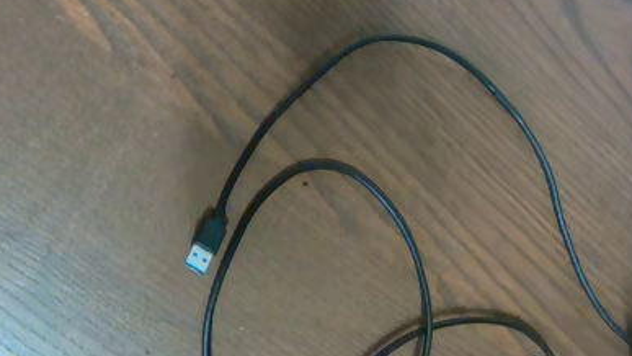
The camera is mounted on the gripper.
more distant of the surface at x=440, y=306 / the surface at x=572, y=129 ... The surface at x=572, y=129
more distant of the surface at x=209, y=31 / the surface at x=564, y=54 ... The surface at x=564, y=54
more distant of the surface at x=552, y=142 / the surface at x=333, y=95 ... The surface at x=552, y=142
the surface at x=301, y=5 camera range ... 0.328 m
